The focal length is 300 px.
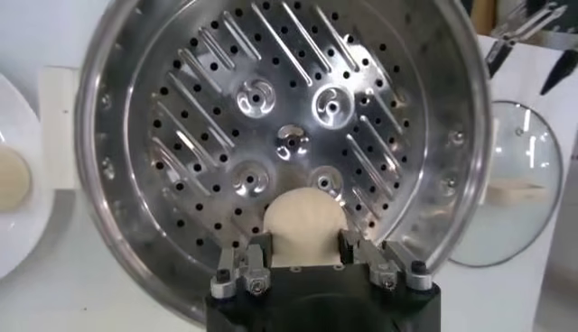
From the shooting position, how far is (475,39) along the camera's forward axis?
0.222m

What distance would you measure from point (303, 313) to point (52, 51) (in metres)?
0.417

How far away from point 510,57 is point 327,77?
382 millimetres

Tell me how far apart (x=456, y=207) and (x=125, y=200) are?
267mm

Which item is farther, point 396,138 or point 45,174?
point 396,138

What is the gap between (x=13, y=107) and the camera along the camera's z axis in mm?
335

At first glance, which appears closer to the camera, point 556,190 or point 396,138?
point 396,138

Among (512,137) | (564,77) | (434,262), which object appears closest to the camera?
(434,262)

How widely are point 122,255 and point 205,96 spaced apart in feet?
0.460

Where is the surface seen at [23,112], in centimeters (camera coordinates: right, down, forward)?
(-30.6, -6.8, 33.6)

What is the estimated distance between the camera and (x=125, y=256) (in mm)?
195

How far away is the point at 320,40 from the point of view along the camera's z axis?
0.270 meters

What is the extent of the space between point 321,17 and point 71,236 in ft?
1.348

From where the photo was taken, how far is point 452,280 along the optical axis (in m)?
0.519

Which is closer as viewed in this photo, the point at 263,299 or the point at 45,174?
the point at 263,299

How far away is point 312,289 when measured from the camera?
147 mm

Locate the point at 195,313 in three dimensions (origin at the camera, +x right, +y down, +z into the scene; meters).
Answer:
(-0.067, 0.099, 0.207)

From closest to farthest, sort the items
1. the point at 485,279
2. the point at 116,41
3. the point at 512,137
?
the point at 116,41 → the point at 512,137 → the point at 485,279

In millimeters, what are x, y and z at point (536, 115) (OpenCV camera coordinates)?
(406, -94, 488)

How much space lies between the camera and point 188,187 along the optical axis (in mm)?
263

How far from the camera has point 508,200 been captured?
1.409 feet

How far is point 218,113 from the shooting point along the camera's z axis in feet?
0.858

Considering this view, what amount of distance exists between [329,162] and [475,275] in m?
0.421
